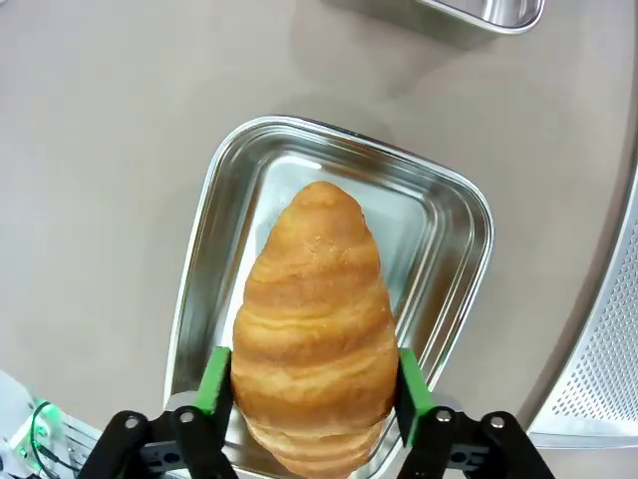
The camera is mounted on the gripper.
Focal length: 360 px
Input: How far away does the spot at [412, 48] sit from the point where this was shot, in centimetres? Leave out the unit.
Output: 17.6
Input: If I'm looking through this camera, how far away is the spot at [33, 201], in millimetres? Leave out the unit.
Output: 202
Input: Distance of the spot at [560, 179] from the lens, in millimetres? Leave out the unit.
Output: 191
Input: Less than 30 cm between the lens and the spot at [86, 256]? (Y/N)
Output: Y.
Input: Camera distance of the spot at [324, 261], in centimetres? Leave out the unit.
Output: 11.1
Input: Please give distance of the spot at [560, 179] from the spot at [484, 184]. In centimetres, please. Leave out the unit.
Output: 5.7
